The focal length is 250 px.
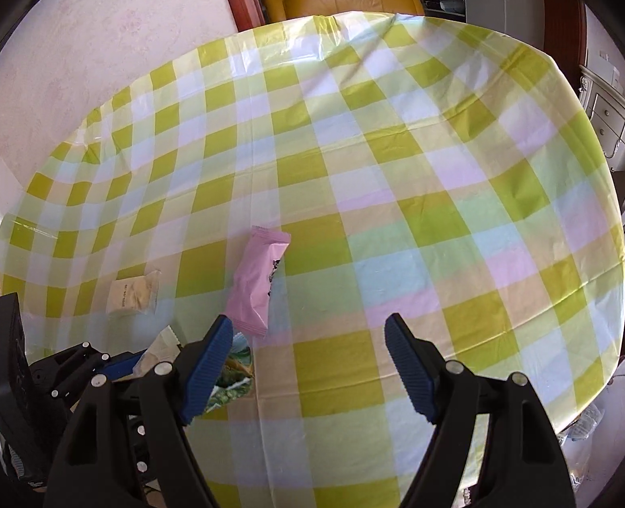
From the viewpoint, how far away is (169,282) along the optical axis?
224 mm

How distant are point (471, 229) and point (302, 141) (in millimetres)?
229

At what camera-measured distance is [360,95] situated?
0.303 meters

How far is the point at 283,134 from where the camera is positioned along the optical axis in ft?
1.040

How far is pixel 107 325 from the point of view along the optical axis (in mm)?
209

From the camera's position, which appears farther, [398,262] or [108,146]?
[108,146]

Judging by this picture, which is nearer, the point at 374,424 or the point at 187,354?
the point at 187,354

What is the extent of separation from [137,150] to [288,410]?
49.2cm

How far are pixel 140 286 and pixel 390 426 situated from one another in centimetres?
25.3

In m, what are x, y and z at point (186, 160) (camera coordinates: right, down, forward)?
(-0.200, -0.149, 0.338)

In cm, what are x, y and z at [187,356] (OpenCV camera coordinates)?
(-4.7, 3.8, 7.9)

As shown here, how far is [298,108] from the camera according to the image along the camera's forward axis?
32.8 centimetres

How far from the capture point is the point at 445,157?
0.770 ft

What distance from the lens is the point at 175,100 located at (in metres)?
0.356

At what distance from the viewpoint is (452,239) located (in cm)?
19.2

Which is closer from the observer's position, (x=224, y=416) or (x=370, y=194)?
(x=224, y=416)

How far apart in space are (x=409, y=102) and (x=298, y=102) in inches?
6.58

